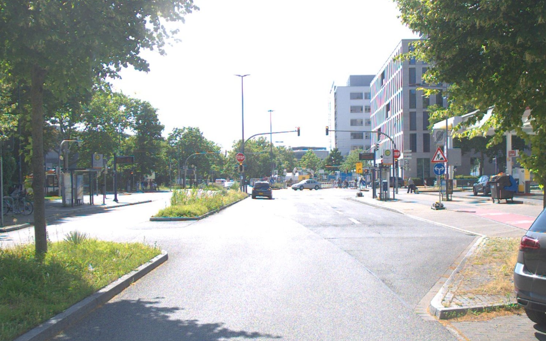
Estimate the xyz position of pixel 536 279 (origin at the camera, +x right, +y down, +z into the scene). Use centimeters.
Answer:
(256, 101, 564)

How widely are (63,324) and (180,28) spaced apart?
4307 mm

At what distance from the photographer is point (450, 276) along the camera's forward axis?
30.1 ft

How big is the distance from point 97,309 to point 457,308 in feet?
13.7

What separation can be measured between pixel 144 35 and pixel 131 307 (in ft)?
12.5

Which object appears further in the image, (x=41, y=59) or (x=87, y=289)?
(x=41, y=59)

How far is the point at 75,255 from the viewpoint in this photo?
9.15 metres

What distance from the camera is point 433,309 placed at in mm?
6975

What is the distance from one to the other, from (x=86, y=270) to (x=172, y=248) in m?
4.70

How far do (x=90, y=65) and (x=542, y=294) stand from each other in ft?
23.1

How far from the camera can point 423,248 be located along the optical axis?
1358cm

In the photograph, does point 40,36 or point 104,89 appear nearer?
point 40,36

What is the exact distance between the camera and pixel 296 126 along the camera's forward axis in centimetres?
5960

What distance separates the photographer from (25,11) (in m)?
7.78

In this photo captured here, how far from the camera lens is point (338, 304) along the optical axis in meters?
7.32

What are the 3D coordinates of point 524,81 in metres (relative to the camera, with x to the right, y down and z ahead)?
(3.53, -1.18, 8.20)

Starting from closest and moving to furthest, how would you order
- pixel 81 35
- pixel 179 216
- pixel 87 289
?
pixel 87 289, pixel 81 35, pixel 179 216

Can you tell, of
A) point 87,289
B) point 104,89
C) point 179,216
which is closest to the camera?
point 87,289

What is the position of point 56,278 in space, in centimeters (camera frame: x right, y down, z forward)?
(-281, 134, 783)

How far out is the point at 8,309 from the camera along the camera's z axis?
6.05 metres

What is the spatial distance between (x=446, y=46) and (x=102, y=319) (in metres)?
6.38

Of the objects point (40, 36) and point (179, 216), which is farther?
point (179, 216)

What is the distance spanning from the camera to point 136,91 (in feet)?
34.3
